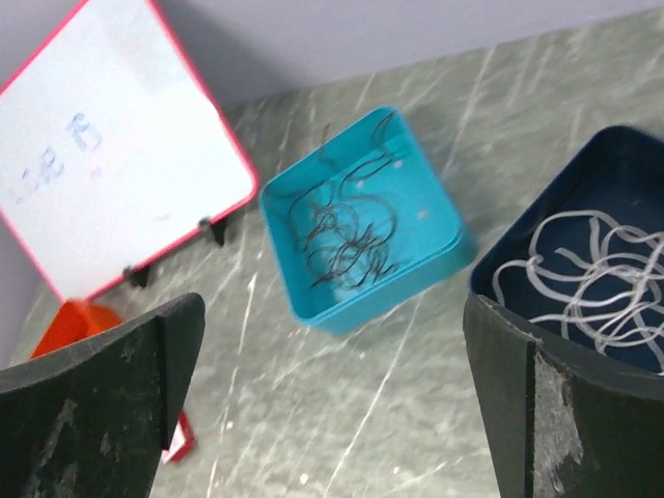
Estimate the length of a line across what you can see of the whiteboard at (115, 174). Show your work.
Real span ≈ 29.7 cm
Endpoints: (38, 50), (164, 252)
Span in pixels = √((164 - 38)² + (252 - 50)²) = 238 px
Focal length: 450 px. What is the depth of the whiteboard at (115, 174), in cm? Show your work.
Depth = focal length × real span / span in pixels = 450 × 29.7 / 238 = 56.2 cm
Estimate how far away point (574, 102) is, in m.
0.439
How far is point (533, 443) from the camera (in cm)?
9.3
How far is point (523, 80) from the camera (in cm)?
47.4
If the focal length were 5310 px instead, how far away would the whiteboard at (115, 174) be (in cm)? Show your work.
Depth = focal length × real span / span in pixels = 5310 × 29.7 / 238 = 662.6 cm
